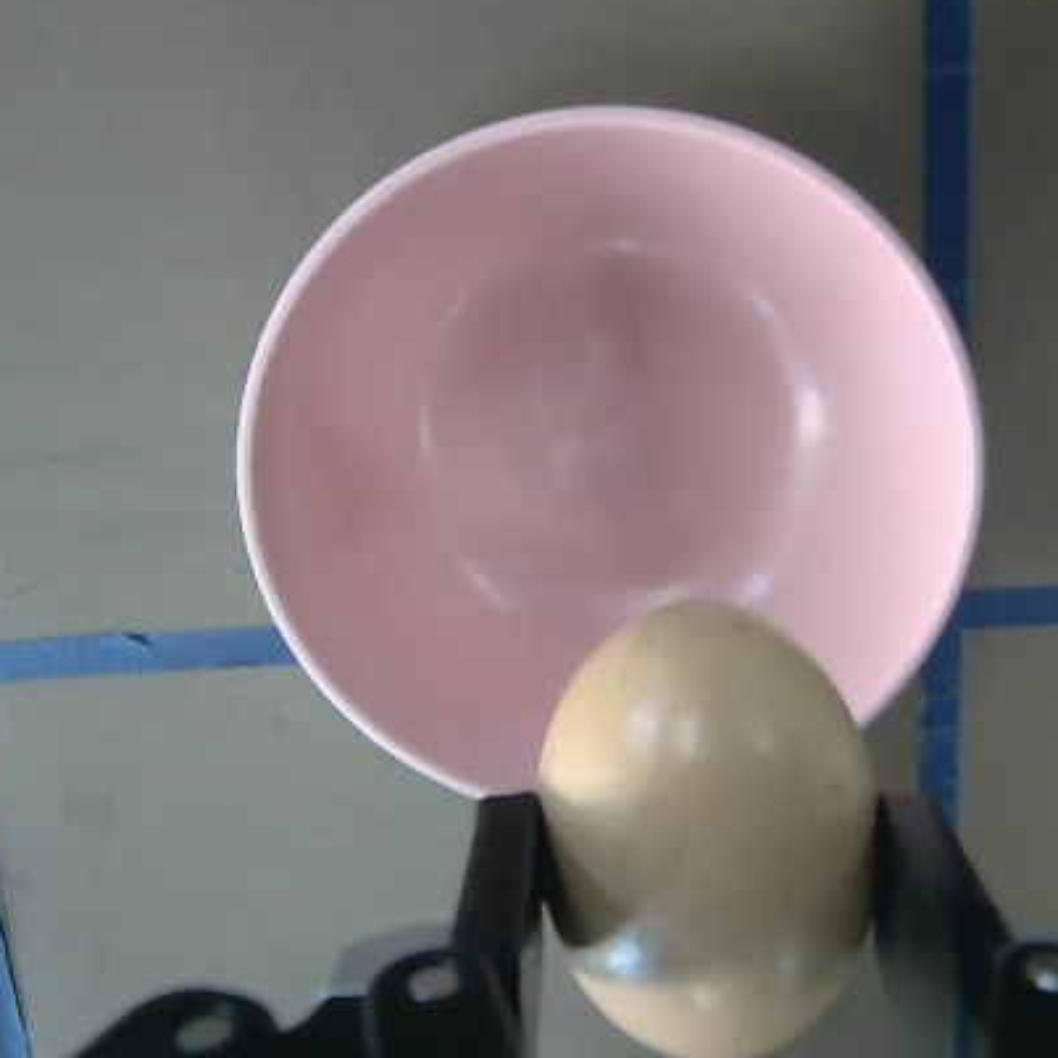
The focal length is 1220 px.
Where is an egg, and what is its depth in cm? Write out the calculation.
Position in the image: (706, 782)
Endpoints: (548, 829), (872, 829)
Size in the image = 872 - 548 = 324 px
Physical size ≈ 3.9 cm
Distance from the camera = focal length * physical size / size in the image = 1220 * 3.9 / 324 = 14.7 cm
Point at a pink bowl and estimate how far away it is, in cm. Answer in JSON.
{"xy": [609, 367], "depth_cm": 26.1}
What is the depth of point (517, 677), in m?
0.255
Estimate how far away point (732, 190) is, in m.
0.220
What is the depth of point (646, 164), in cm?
21.8
